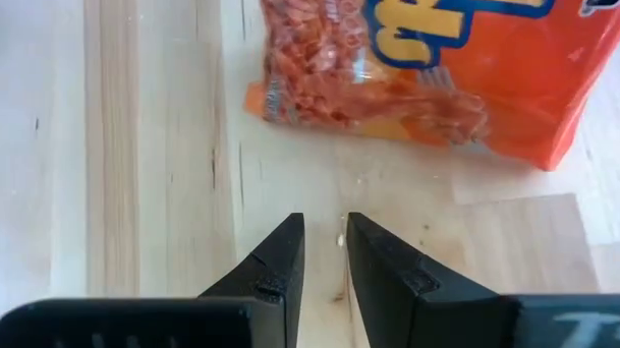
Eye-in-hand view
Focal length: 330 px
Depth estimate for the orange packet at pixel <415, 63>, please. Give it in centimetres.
It's roughly 9.7 cm from the lens.
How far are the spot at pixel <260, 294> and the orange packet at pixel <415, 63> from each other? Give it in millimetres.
It's about 77 mm.
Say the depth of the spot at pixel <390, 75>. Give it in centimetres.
The depth is 10.3 cm.
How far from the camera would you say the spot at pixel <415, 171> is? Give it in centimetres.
Looks like 13.4 cm.
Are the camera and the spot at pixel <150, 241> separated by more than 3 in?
yes
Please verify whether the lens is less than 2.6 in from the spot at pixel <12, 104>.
no
